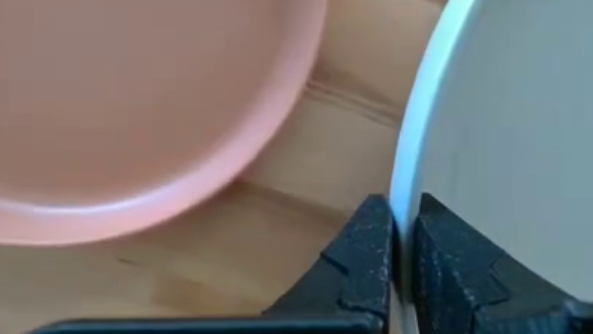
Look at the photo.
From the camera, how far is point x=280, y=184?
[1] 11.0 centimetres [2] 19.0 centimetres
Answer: [2]
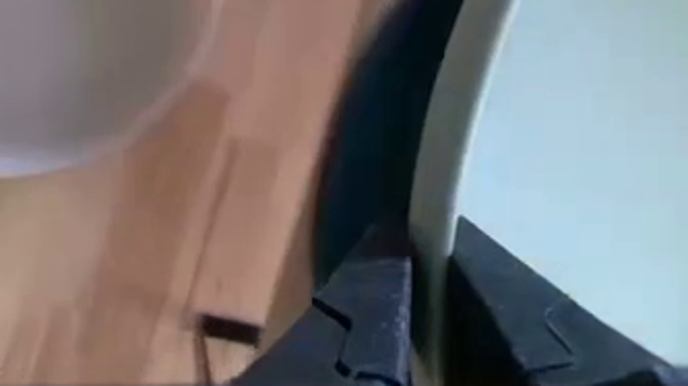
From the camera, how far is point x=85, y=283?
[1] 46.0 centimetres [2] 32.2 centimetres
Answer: [2]
